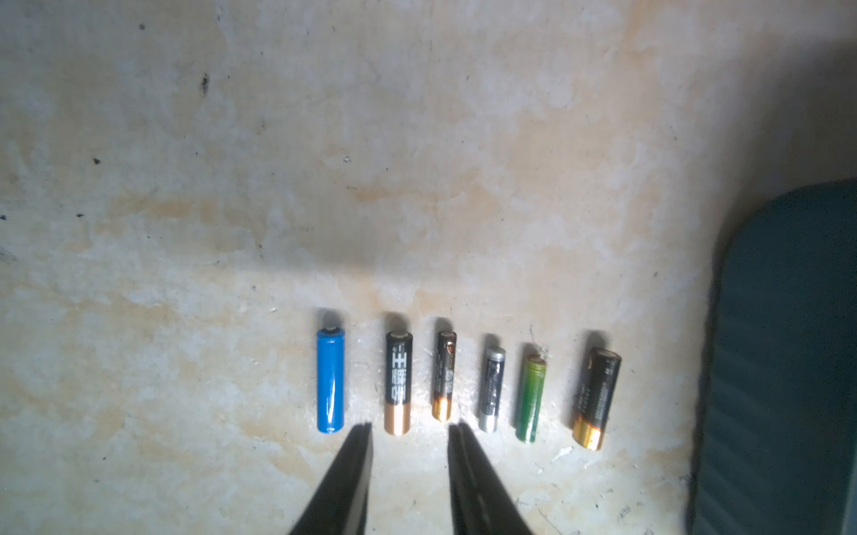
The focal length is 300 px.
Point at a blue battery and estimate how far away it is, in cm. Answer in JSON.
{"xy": [331, 337], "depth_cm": 14.5}
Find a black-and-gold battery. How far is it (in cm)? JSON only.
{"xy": [444, 355], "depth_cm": 15.0}
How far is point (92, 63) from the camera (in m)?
0.137
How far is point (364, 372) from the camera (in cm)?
16.1
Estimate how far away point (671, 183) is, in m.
0.152
